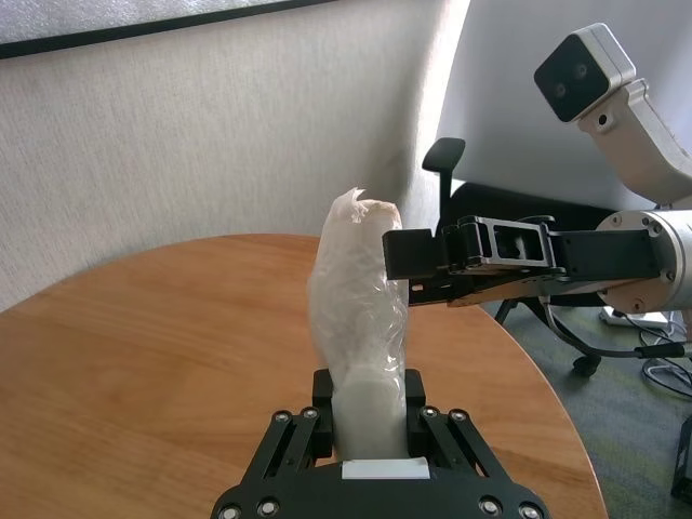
1. Along the viewing direction, how far away is the surface at (471, 40)? Use centimeters.
It's about 114.1 cm away.
2. Report the depth value at the surface at (439, 118). Use centimeters.
The surface at (439, 118) sits about 128.5 cm away.
3. If you stretched a string from the surface at (471, 40) straight to the surface at (202, 483), how long would it be? Use centimeters.
Around 122.0 cm, point to point.
